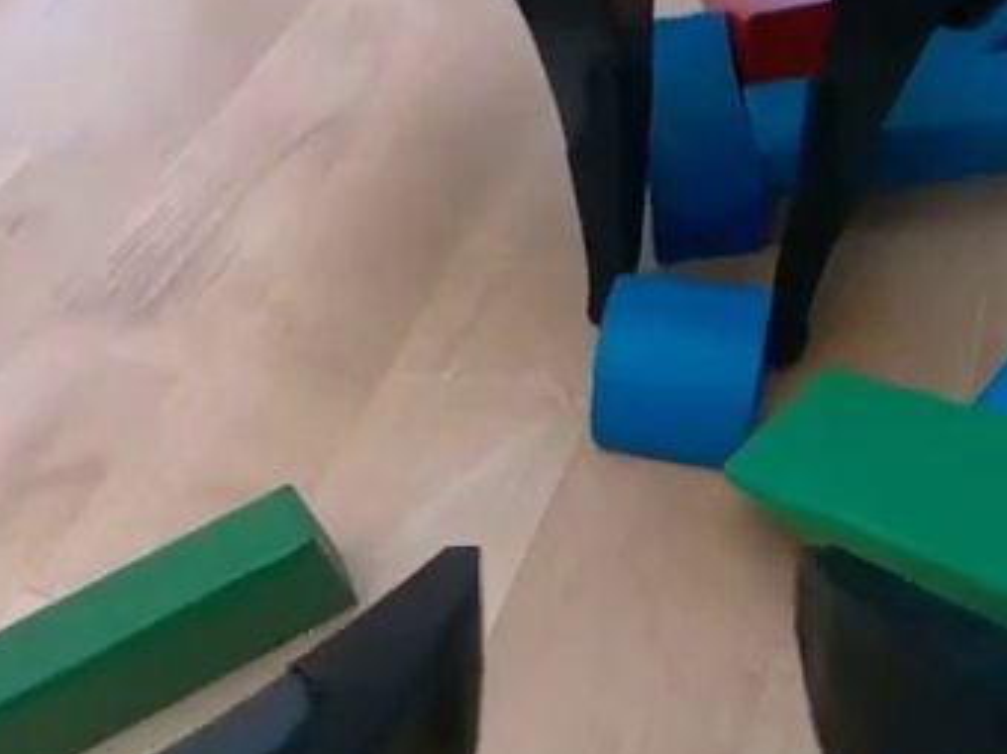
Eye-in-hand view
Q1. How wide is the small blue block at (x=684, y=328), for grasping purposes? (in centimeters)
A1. 3.0 cm

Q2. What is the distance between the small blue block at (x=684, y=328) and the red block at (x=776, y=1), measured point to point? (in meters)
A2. 0.098 m

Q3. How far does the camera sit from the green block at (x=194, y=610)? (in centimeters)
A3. 15.7 cm

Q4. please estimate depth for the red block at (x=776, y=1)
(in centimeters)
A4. 22.5 cm

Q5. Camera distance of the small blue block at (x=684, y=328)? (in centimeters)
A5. 17.9 cm

